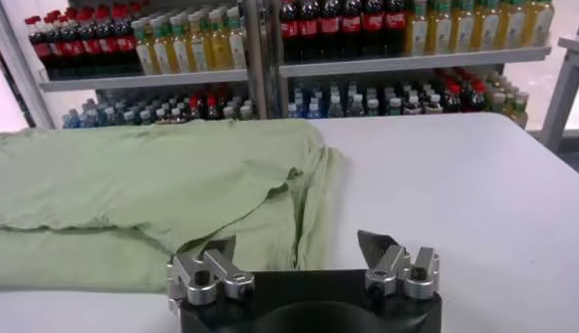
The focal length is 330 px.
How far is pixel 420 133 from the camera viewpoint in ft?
1.46

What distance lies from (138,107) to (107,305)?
1317 millimetres

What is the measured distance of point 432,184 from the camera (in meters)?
0.34

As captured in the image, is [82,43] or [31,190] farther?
[82,43]

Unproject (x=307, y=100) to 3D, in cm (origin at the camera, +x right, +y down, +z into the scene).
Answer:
(7.2, -26.6, 133.5)

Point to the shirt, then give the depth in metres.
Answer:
(138, 183), 0.394 metres

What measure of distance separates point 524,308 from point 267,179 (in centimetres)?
25.0

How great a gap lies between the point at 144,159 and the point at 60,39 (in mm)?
1134

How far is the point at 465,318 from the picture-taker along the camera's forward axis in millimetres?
211

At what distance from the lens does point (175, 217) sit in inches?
12.86

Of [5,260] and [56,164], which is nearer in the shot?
[5,260]

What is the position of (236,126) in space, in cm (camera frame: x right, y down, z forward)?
(-8.3, -6.3, 52.1)

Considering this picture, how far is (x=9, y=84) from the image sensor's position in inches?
49.64

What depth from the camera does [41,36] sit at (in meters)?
1.25

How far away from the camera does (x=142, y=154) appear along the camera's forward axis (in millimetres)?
464

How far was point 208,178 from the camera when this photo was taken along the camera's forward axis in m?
0.39

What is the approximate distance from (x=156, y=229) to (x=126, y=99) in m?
1.39

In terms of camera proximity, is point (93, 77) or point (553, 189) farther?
point (93, 77)
